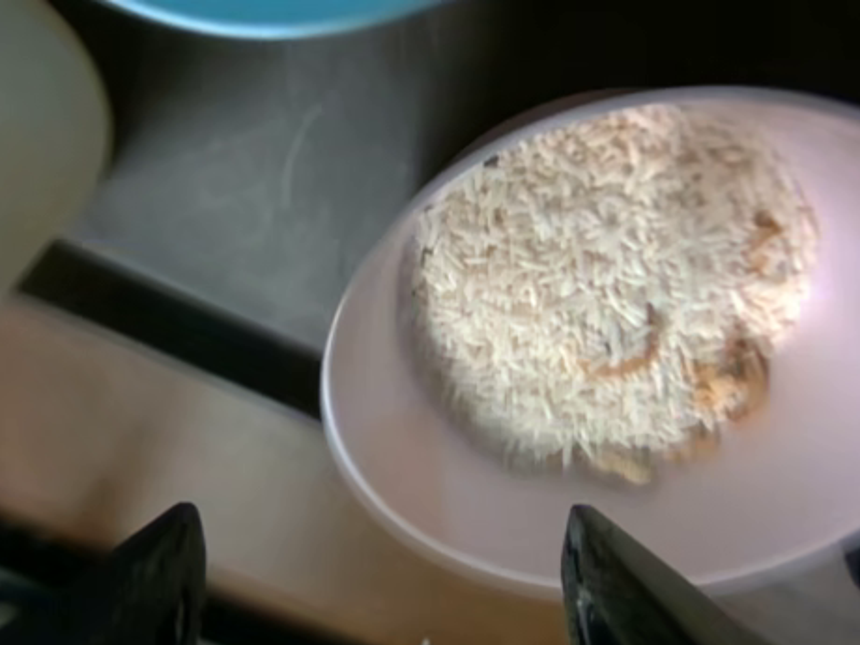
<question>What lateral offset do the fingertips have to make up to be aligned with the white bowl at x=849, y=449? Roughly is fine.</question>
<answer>right by 10 centimetres</answer>
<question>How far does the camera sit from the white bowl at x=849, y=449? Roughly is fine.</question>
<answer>around 12 centimetres</answer>
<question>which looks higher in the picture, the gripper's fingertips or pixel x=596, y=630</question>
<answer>the gripper's fingertips</answer>
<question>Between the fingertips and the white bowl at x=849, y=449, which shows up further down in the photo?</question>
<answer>the fingertips</answer>
